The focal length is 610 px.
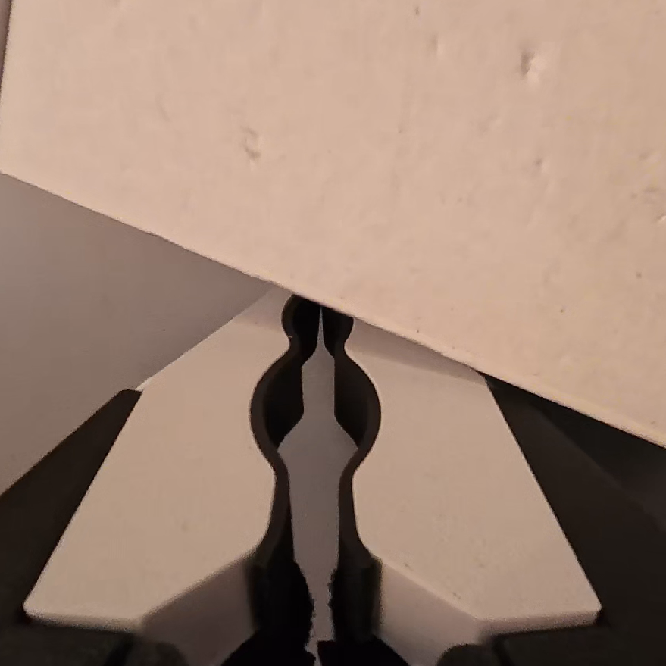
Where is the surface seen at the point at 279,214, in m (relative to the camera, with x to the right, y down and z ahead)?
(-0.009, -0.019, 0.098)

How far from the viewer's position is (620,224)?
86mm

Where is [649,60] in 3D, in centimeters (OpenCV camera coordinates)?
(4.1, -3.6, 8.0)

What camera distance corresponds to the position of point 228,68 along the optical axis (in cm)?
9.5

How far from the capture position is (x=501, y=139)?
3.43 inches

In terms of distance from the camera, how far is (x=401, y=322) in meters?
0.098

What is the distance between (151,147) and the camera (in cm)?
10.1

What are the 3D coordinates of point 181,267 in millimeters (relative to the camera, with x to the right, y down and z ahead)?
(-42, -18, 168)

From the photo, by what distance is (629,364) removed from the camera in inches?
3.55

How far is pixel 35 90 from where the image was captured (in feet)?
0.345

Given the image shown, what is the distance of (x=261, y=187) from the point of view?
98 millimetres

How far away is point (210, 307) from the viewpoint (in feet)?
0.551
